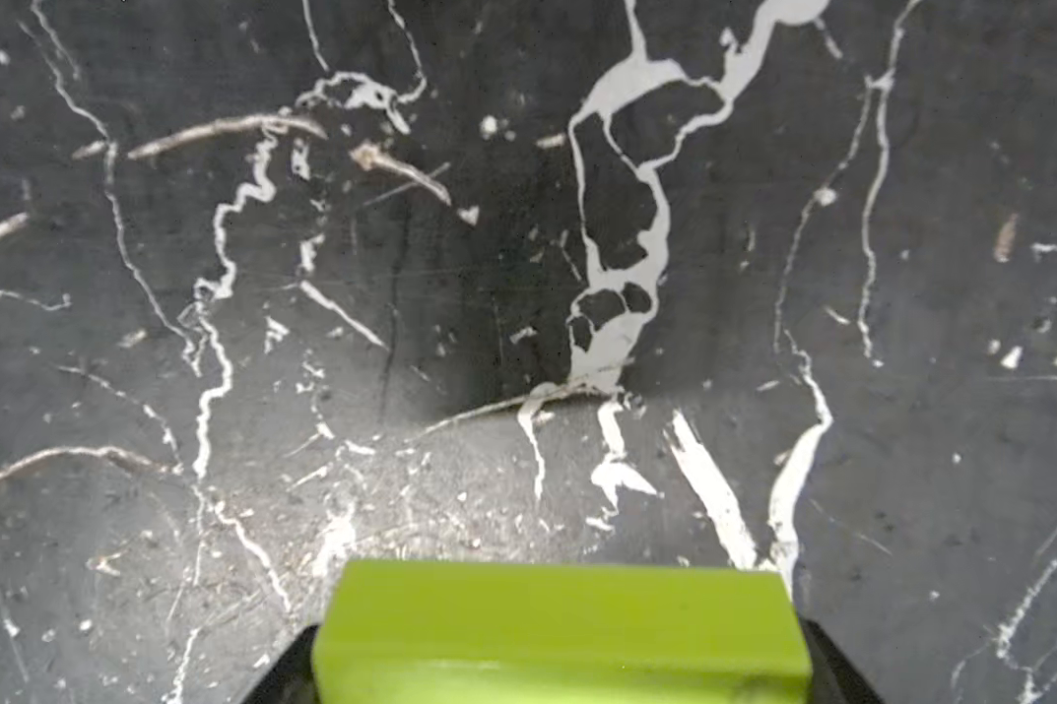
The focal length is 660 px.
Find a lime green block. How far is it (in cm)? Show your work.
Position in the image: (524, 691)
Edges: (317, 683), (805, 697)
Size in pixels = sqrt((805 - 317)^2 + (697 - 683)^2) = 488 px
Physical size ≈ 6.0 cm
Depth = focal length * physical size / size in pixels = 660 * 6.0 / 488 = 8.1 cm
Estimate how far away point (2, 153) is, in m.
0.10
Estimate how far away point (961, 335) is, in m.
0.13
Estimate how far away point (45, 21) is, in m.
0.10
